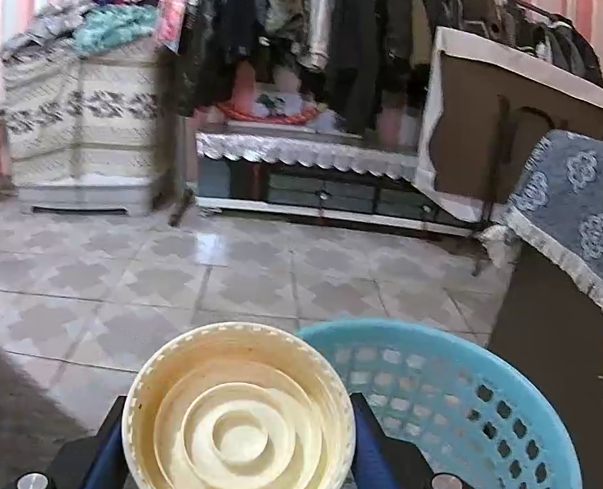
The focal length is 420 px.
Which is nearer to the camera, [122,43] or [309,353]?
[309,353]

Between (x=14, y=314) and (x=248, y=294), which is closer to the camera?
(x=14, y=314)

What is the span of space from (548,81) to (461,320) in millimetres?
1174

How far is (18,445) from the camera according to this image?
0.17 meters

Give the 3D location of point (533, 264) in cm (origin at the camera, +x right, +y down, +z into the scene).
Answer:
(45.7, 2.3, 72.9)

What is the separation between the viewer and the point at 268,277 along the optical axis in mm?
1472

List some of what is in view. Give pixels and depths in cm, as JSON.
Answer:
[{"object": "round cream cup", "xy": [238, 431], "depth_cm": 10.0}]

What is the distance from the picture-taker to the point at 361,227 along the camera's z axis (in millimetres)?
2042

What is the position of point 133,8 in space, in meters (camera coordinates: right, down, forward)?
(-0.711, -1.125, 1.596)

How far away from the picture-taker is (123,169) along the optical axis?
175.7cm

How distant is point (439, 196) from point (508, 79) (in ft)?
2.06

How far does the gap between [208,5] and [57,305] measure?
4.183 ft

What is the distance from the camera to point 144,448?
0.09 metres

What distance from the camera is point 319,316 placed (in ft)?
4.20

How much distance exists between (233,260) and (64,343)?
2.411 ft

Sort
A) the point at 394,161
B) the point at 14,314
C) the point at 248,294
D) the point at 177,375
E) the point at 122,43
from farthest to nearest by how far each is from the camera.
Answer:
the point at 394,161, the point at 122,43, the point at 248,294, the point at 14,314, the point at 177,375

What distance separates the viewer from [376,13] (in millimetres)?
1580

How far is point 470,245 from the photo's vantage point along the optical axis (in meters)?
2.09
